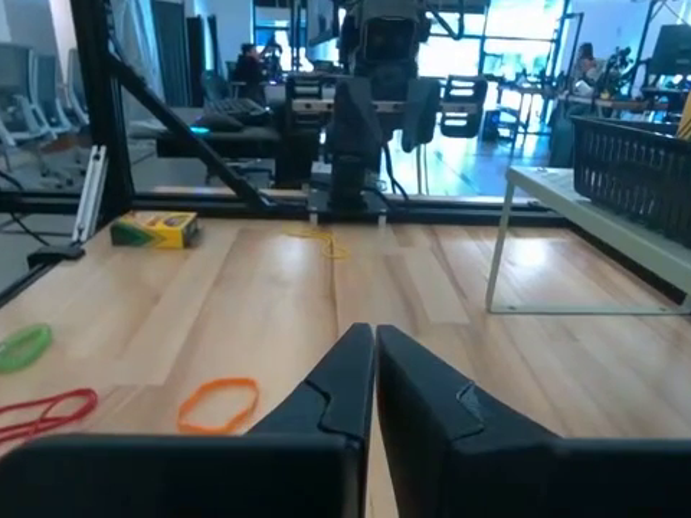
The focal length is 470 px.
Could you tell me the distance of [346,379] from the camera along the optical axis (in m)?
0.074

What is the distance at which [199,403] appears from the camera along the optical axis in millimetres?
340

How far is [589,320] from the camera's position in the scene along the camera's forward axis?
1.612 feet

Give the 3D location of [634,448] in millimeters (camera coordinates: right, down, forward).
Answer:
(23, 15, 36)

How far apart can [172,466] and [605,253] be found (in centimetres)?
74.4

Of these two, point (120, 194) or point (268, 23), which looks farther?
point (268, 23)

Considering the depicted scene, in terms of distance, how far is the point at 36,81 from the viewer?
3.426 meters

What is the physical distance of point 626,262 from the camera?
0.637 meters

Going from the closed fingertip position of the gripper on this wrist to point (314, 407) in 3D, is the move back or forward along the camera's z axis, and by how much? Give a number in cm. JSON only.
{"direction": "back", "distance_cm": 4.4}

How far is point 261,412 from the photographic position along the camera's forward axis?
1.102 feet

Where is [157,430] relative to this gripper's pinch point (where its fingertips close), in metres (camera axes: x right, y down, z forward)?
(-0.137, 0.098, 0.205)

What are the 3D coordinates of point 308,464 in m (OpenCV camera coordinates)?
(-0.003, 0.016, 0.035)

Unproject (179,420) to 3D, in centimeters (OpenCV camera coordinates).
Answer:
(-11.7, 11.4, 32.3)

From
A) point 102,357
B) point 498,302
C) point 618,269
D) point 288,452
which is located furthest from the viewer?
point 618,269

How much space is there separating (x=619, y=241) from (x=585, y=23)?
407.2 cm

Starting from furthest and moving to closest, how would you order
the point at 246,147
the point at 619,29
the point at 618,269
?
the point at 619,29 > the point at 246,147 > the point at 618,269

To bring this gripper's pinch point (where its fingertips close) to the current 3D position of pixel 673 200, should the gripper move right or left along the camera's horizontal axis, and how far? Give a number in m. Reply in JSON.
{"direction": "right", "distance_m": 0.170}

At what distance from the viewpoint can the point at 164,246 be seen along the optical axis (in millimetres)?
613

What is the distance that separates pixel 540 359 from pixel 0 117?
401.8 centimetres

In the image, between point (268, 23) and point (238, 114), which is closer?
point (238, 114)

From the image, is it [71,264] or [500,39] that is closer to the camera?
[71,264]

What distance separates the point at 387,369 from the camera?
0.285ft

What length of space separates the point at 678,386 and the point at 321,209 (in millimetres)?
497

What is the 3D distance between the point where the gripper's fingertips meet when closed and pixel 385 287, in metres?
0.432

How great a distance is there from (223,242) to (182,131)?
0.618ft

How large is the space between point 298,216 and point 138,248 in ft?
0.809

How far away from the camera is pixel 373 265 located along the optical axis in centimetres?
59.5
